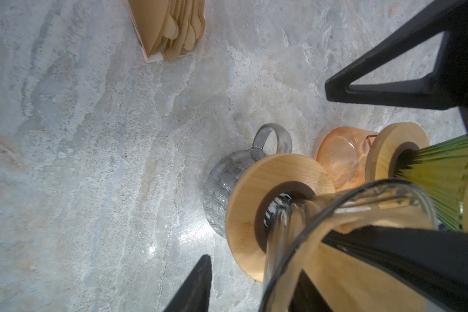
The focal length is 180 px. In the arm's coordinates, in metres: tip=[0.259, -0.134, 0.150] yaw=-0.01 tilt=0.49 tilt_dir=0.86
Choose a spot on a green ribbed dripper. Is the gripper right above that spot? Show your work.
Green ribbed dripper: at (439, 176)
Where the gripper would land: (231, 234)
Gap right in the image ≈ 0.171 m
Gap up in the image ≈ 0.035 m
Image right, in the arm's axes = (cos(yaw), sin(yaw)) = (cos(-0.01), sin(-0.01)) = (1.000, -0.010)
Image up, in the arm's axes = (-sin(yaw), cos(yaw)) = (0.010, 1.000)
Move = gap right · image right + gap up · image up = 0.171 · (1.000, -0.010) + 0.035 · (0.010, 1.000) = (0.171, 0.033) m
Goal = tip + move = (0.259, -0.134) + (0.171, 0.033) = (0.430, -0.101) m
Length of the move = √(0.171² + 0.033²) = 0.174 m
Lined up (within 0.02 m)? 0.174 ≥ 0.02, so no
